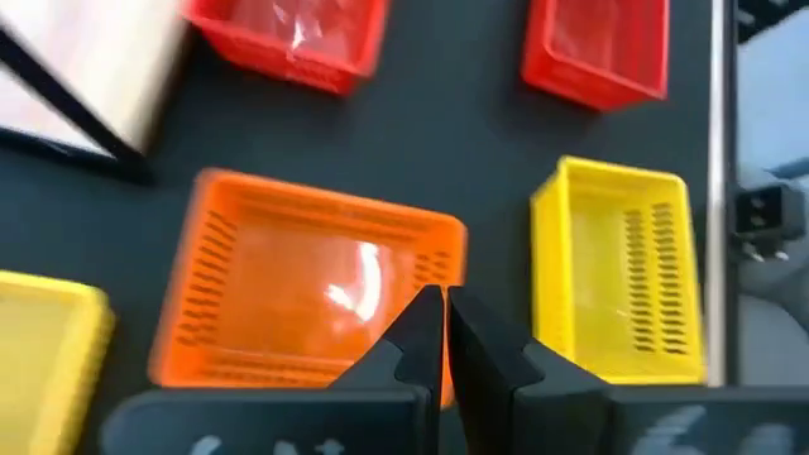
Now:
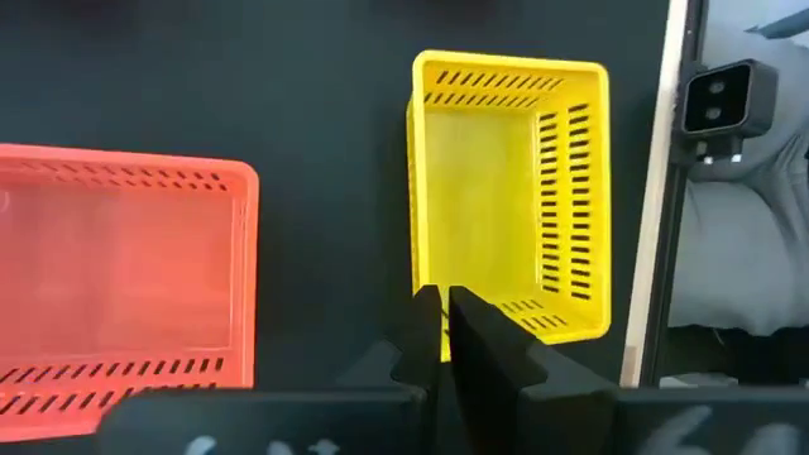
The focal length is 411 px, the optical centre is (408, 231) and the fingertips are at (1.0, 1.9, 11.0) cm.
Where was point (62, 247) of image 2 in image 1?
[297, 272]
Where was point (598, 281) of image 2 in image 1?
[691, 338]
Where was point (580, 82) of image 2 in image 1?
[661, 188]
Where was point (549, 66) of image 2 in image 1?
[642, 174]
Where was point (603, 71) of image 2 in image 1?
[681, 181]
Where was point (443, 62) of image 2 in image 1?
[576, 165]
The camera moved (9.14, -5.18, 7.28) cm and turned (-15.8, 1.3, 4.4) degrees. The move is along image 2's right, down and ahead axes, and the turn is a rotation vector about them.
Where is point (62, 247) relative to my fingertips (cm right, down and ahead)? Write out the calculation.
In image 1: (297, 272)
Lens distortion: small
Without the rotation = (297, 272) rotated by (15.8, -1.3, -4.4) degrees = (285, 167)
Disparity in x = 285 - 62 = 223 px
Pixels from centre = 285 - 408 = -123 px
Depth = (focal length · move right - pixels from centre · move ahead) / disparity = (411 · 9.14 - (-123) · 7.28) / 223 = (3756.54 - (-895.44)) / 223 = 4651.98 / 223 = 20.9 cm
Right of the camera ≈ -17.8 cm
Down from the camera ≈ 0.8 cm
From the fingertips = (right, down, depth) - fingertips = (-17.8, 0.8, 20.9) - (1.0, 1.9, 11.0) = (-18.8, -1.1, 9.9) cm
Would closing now pinch that exact spot? no
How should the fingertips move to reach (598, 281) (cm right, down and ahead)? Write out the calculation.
In image 1: (691, 338)
Lens distortion: small
Without the rotation = (691, 338) rotated by (15.8, -1.3, -4.4) degrees = (673, 201)
Disparity in y = 201 - 281 = -80 px
Pixels from centre = 201 - 231 = -30 px
Depth = (focal length · move down - pixels from centre · move ahead) / disparity = (411 · (-5.18) - (-30) · 7.28) / (-80) = (-2128.98 - (-218.4)) / (-80) = -1910.58 / (-80) = 23.9 cm
Right of the camera ≈ 11.2 cm
Down from the camera ≈ 2.9 cm
From the fingertips = (right, down, depth) - fingertips = (11.2, 2.9, 23.9) - (1.0, 1.9, 11.0) = (10.2, 1.0, 12.9) cm
Would closing now pinch that exact spot? no
